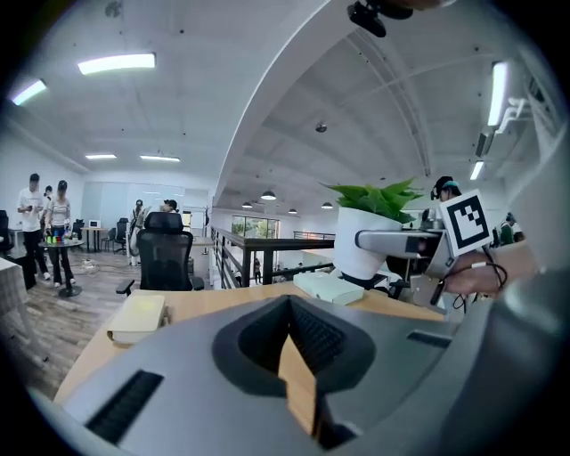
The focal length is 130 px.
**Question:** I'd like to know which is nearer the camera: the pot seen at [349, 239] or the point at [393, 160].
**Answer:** pot seen at [349, 239]

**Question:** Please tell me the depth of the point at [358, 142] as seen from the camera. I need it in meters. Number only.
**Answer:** 2.999

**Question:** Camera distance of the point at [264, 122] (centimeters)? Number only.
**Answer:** 271.4

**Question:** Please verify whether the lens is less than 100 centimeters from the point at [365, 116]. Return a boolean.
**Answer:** false

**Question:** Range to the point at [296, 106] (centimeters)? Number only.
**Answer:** 218.6

